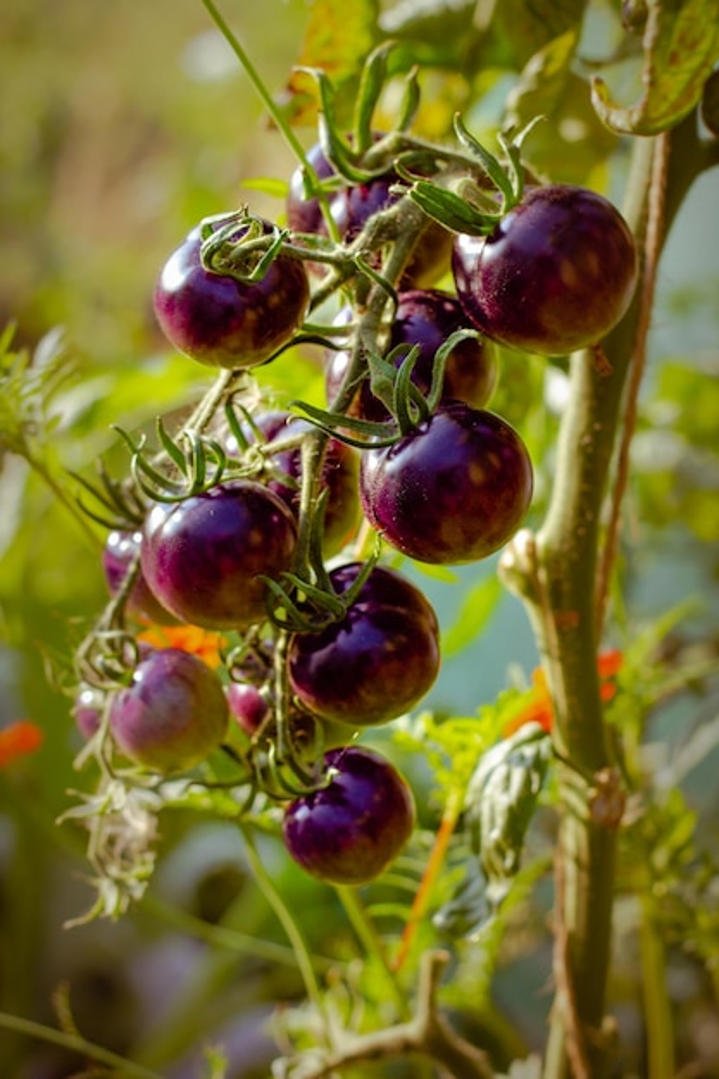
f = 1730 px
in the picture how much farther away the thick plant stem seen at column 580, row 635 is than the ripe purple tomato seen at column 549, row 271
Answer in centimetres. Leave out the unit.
8
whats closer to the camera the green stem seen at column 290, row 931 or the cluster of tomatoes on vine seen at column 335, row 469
cluster of tomatoes on vine
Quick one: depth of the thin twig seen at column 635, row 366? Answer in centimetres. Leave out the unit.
38
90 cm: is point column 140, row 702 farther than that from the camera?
no
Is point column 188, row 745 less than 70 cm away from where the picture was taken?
yes
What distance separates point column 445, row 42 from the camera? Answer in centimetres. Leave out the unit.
46
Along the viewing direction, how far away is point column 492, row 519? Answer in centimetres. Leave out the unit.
30
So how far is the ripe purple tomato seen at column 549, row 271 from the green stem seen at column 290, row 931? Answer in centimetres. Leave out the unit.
19
